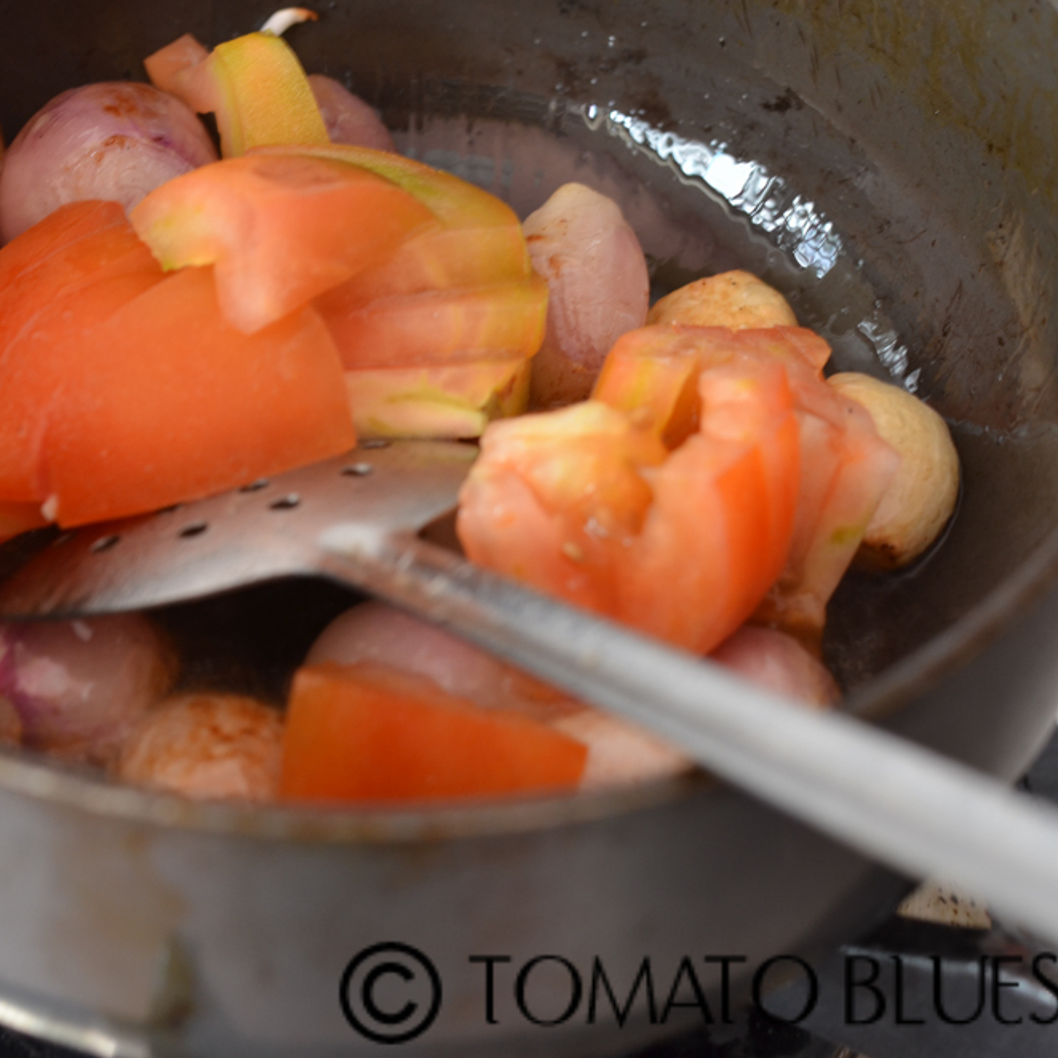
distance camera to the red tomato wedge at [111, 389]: 24.6 centimetres
